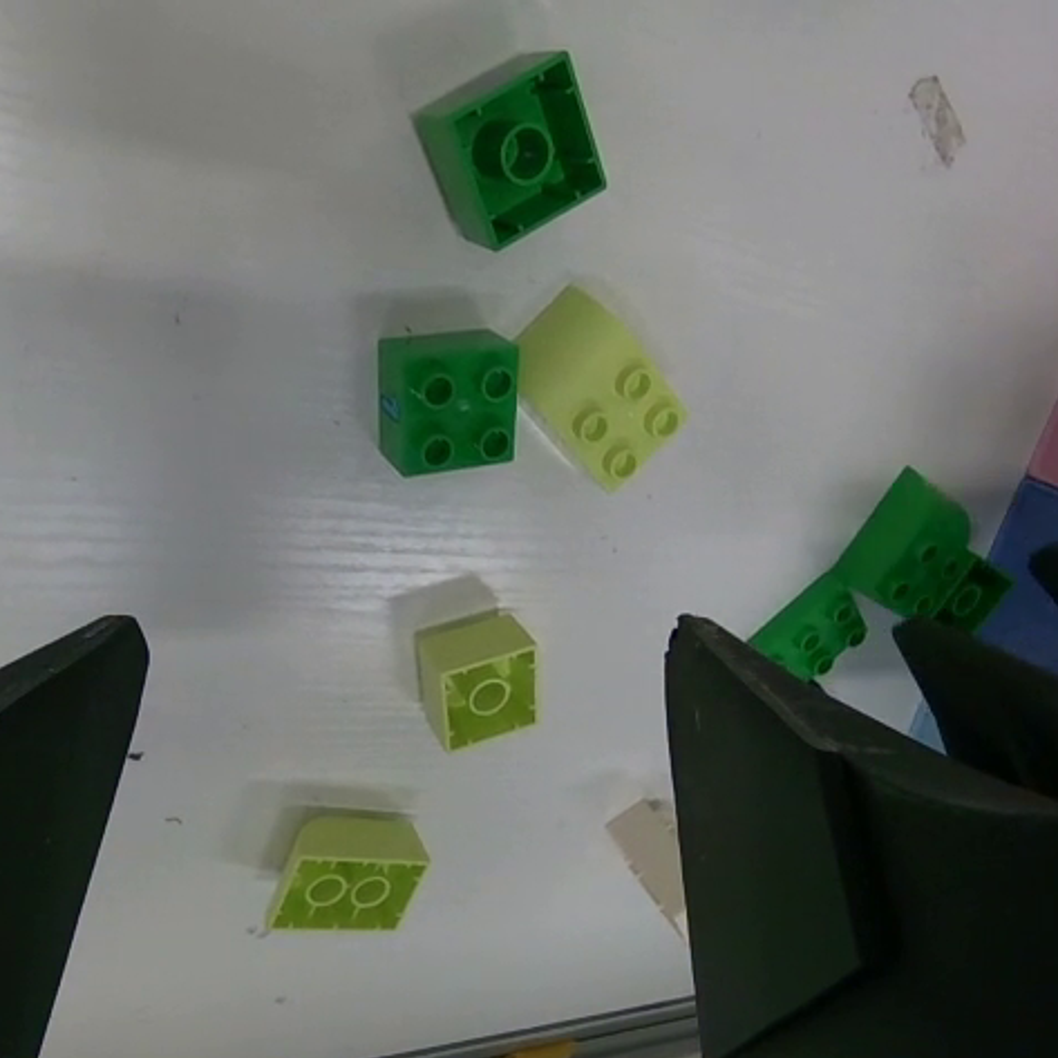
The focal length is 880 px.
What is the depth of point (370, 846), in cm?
28.2
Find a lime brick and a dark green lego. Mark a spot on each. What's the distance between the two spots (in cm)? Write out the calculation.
Lime brick: pixel (352, 877), depth ≈ 28.1 cm
Dark green lego: pixel (511, 146), depth ≈ 20.3 cm
Difference across the image ≈ 20.4 cm
Depth difference = 28.1 - 20.3 = 7.8 cm
Total distance = √(difference across the image² + depth difference²) = √(20.4² + 7.8²) = 21.8 cm
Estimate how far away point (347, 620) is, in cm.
26.1
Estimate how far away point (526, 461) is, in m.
0.258
